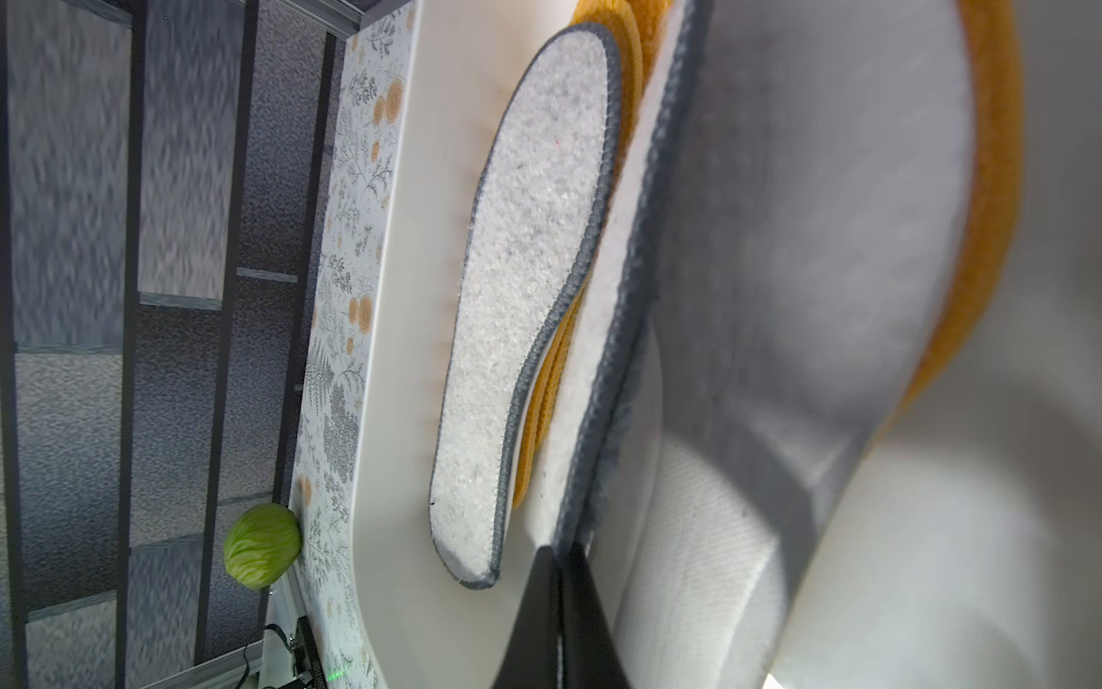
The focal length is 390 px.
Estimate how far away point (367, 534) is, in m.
0.22
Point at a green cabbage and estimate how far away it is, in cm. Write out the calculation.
Position in the image: (262, 546)
Edge pixels: (237, 520), (286, 569)
Apparent span = √((286 - 237)² + (569 - 520)²) = 69 px
Real span ≈ 9.1 cm
Depth = focal length · real span / apparent span = 390 · 9.1 / 69 = 51.4 cm
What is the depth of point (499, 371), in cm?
18.2
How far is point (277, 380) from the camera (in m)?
0.61
